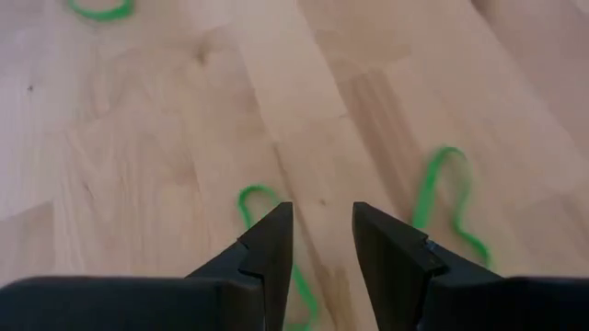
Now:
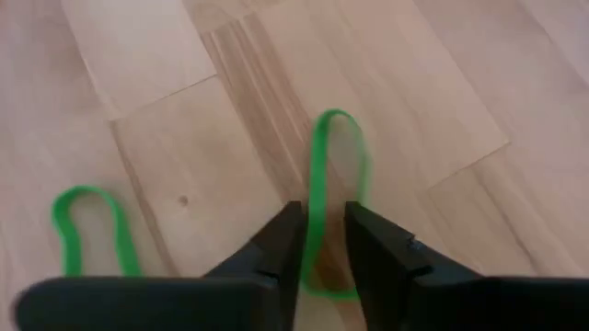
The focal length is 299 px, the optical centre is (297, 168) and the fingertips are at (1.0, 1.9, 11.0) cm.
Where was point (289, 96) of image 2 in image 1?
[406, 133]
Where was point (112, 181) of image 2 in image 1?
[274, 184]
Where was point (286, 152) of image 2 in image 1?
[401, 174]
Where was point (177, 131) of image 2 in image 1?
[318, 153]
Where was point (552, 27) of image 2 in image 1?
out of view
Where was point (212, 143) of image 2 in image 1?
[343, 164]
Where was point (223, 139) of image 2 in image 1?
[351, 161]
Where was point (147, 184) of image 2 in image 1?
[297, 189]
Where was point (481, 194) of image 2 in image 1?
[570, 220]
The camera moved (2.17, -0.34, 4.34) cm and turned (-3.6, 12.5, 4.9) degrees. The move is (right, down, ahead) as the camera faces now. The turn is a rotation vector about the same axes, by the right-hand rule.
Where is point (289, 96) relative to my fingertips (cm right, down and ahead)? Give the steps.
Match in image 1: (406, 133)
Lens distortion: small
Without the rotation = (406, 133) rotated by (3.6, -12.5, -4.9) degrees = (333, 110)
Disparity in x = 333 - 289 = 44 px
Pixels from centre = 333 - 297 = 36 px
Depth = (focal length · move right - pixels from centre · move ahead) / disparity = (299 · 2.17 - 36 · 4.34) / 44 = (648.83 - 156.24) / 44 = 492.59 / 44 = 11.2 cm
Right of the camera = (x - centre x) · depth / focal length = (289 - 297) · 11.2 / 299 = -0.3 cm
Down from the camera = (y - centre y) · depth / focal length = (96 - 168) · 11.2 / 299 = -2.7 cm
Offset = (right, down, depth) - fingertips = (-0.3, -2.7, 11.2) - (1.0, 1.9, 11.0) = (-1.3, -4.6, 0.2) cm
Between the fingers? no
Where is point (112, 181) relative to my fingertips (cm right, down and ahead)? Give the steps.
Match in image 1: (274, 184)
Lens distortion: small
Without the rotation = (274, 184) rotated by (3.6, -12.5, -4.9) degrees = (207, 170)
Disparity in x = 207 - 112 = 95 px
Pixels from centre = 207 - 297 = -90 px
Depth = (focal length · move right - pixels from centre · move ahead) / disparity = (299 · 2.17 - (-90) · 4.34) / 95 = (648.83 - (-390.6)) / 95 = 1039.43 / 95 = 10.9 cm
Right of the camera = (x - centre x) · depth / focal length = (112 - 297) · 10.9 / 299 = -6.7 cm
Down from the camera = (y - centre y) · depth / focal length = (181 - 168) · 10.9 / 299 = 0.5 cm
Offset = (right, down, depth) - fingertips = (-6.7, 0.5, 10.9) - (1.0, 1.9, 11.0) = (-7.7, -1.4, -0.1) cm
Between the fingers? no
